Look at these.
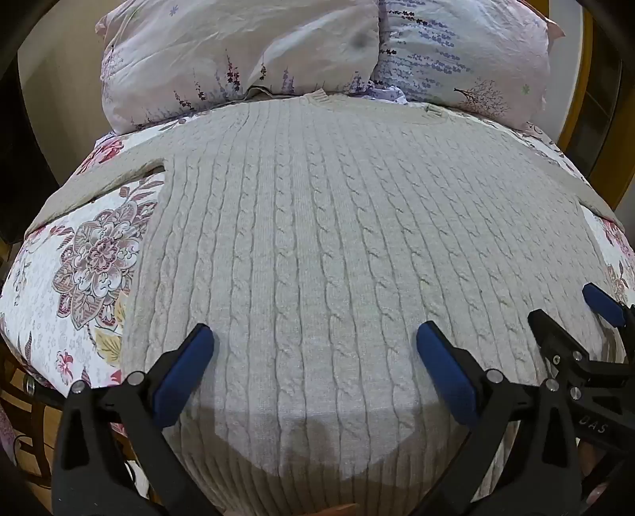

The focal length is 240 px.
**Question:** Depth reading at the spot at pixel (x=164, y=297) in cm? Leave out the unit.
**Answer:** 9.0

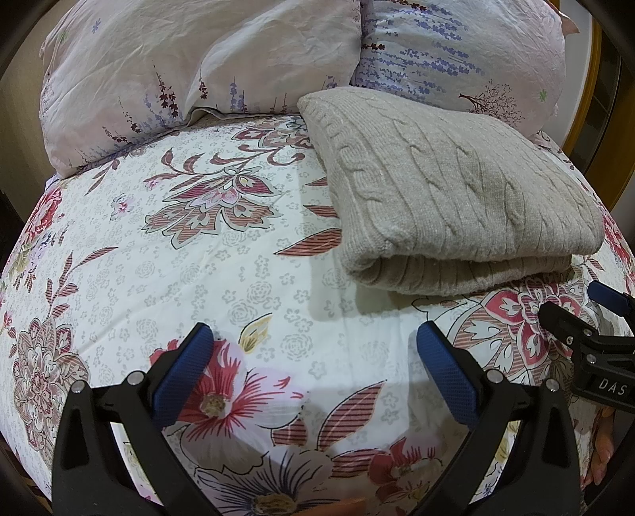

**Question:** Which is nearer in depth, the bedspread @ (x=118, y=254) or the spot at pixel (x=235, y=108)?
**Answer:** bedspread @ (x=118, y=254)

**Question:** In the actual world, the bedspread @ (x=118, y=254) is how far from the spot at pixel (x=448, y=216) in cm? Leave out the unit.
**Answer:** 16.5

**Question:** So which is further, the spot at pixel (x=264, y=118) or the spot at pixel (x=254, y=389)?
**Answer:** spot at pixel (x=264, y=118)

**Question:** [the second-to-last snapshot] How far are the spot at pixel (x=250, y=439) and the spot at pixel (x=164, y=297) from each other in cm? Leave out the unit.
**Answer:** 6.8

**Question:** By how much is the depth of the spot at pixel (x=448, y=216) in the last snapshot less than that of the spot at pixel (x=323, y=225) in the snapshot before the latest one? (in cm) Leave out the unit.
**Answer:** 4.3

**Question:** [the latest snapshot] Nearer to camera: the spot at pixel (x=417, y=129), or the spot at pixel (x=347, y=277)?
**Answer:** spot at pixel (x=417, y=129)

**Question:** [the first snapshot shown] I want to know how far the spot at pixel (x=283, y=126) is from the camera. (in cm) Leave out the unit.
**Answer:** 18.4

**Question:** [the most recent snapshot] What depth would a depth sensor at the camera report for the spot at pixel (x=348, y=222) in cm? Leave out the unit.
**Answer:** 7.5

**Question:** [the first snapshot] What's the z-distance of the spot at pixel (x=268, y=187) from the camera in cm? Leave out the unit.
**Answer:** 13.0

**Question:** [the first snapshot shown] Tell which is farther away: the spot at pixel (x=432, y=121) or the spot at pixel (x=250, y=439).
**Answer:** spot at pixel (x=432, y=121)

